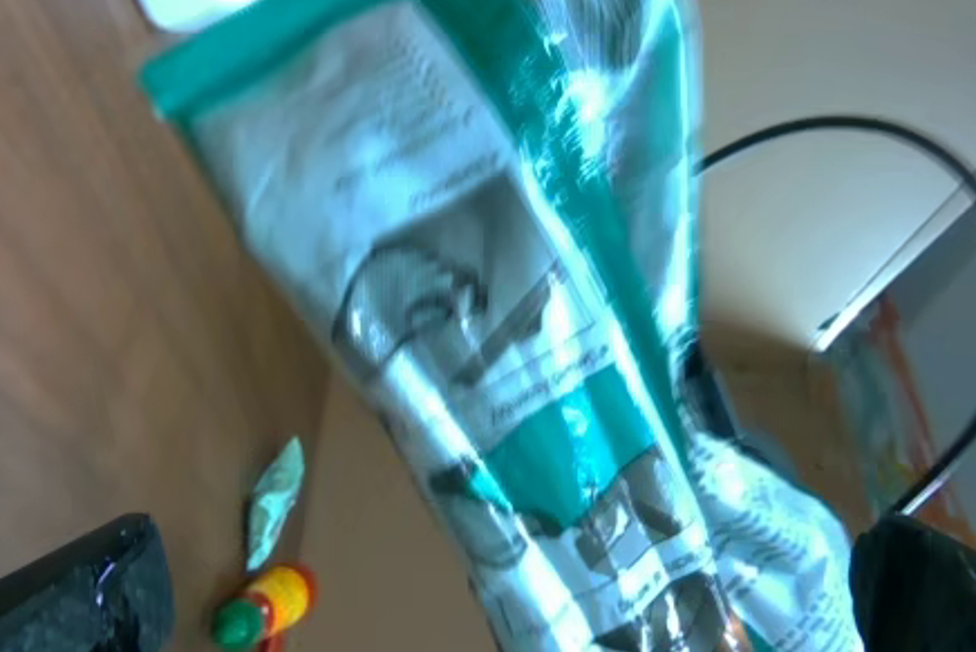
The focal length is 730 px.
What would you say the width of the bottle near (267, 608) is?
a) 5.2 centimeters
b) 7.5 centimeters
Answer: a) 5.2 centimeters
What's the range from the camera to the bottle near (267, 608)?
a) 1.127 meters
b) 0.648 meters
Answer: b) 0.648 meters
